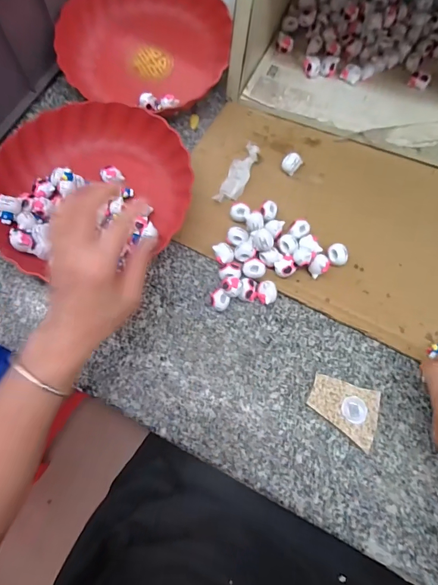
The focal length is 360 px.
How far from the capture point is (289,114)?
0.51m

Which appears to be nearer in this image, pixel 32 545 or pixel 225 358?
pixel 225 358

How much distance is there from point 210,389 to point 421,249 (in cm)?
31.0

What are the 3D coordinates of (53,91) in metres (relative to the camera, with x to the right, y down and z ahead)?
(-0.249, -0.302, 0.520)

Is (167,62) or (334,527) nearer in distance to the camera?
(334,527)

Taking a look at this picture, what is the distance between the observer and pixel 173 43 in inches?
20.77

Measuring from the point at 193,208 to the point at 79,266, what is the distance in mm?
205

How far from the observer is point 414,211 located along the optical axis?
46.6cm

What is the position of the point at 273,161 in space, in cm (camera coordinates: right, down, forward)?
(7.4, -17.9, 48.6)

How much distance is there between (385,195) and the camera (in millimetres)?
466

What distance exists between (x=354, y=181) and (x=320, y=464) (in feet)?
1.13

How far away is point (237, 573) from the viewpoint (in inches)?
15.63

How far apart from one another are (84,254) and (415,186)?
426mm

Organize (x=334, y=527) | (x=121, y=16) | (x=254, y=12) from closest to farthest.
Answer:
1. (x=334, y=527)
2. (x=254, y=12)
3. (x=121, y=16)

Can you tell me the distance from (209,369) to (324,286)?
166 mm

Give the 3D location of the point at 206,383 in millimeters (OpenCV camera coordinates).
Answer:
(-14, 99, 395)

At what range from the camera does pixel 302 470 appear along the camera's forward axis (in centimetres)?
37.1

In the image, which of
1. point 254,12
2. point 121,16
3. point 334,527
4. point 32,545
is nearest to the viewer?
point 334,527

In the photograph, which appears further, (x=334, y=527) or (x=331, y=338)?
(x=331, y=338)

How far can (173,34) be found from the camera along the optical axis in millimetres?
526

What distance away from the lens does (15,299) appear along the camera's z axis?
0.42 meters

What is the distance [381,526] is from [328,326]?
7.77 inches

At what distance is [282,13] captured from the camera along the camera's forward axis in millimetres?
556
